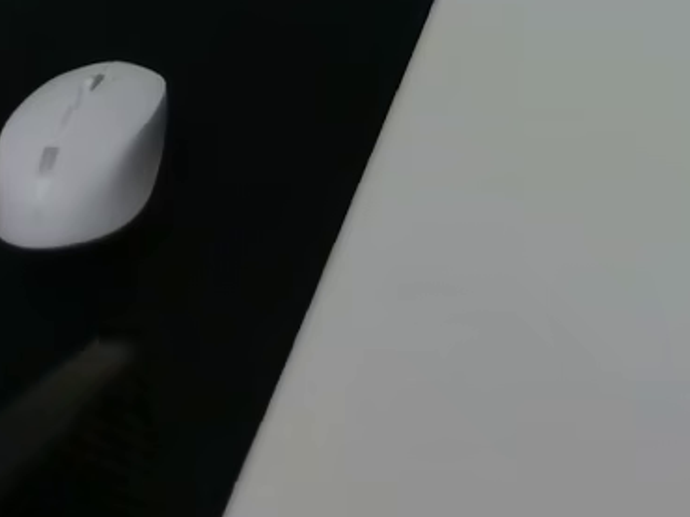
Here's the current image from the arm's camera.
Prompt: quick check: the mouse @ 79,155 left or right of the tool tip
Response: left

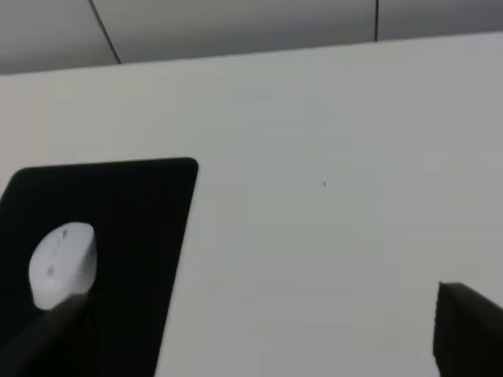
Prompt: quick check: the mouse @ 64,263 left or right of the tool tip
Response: left

